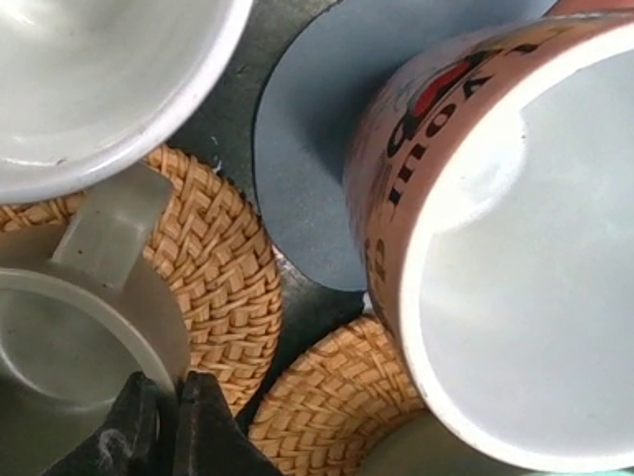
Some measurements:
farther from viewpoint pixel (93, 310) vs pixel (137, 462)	pixel (93, 310)
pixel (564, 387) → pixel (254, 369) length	9.2 cm
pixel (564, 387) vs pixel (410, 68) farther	pixel (410, 68)
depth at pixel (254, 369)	19.9 cm
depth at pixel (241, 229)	18.5 cm
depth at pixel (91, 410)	17.7 cm
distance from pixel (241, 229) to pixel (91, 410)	6.1 cm
